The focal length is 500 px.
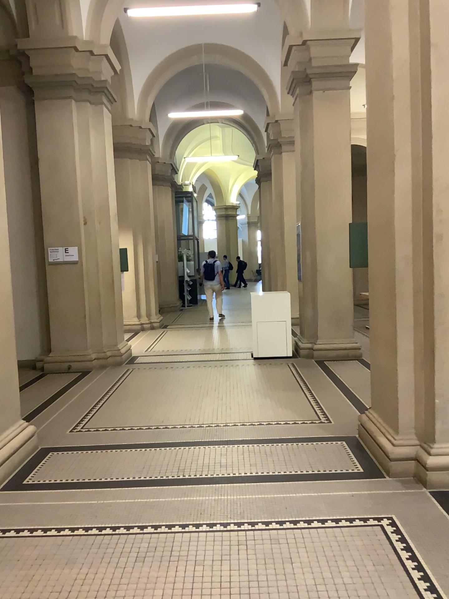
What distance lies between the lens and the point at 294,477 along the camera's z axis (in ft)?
11.3

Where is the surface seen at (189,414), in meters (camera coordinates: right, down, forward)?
(-0.34, 1.20, 4.91)

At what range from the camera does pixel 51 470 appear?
12.1 feet

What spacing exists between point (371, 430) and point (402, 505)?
832mm

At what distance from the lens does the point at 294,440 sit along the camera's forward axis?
4.15 metres

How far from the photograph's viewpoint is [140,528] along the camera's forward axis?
285 centimetres

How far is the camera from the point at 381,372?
3.83 m

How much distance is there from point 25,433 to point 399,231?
328 centimetres

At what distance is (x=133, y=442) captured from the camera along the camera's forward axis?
4.22 m

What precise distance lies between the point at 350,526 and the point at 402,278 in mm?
1633

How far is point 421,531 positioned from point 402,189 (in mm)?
2113

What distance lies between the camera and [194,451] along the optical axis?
3988mm

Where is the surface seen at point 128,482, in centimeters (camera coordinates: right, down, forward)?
(-66, 132, 347)

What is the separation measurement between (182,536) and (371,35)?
136 inches

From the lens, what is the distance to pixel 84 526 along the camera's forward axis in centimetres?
290

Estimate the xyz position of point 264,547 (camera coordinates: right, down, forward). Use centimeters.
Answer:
(21, 134, 262)

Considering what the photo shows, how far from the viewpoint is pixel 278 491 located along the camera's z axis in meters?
3.25
